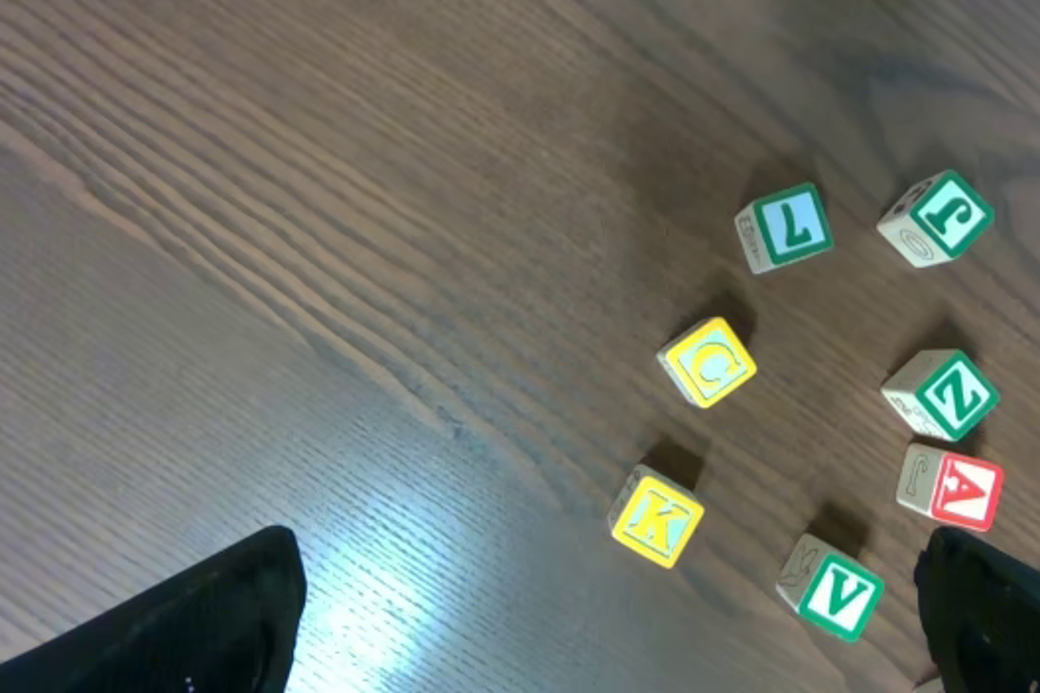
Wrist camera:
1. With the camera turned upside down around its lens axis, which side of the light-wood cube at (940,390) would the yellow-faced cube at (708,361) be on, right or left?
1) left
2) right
2
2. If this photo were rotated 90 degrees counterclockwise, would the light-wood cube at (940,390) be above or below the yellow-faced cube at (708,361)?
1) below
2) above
2
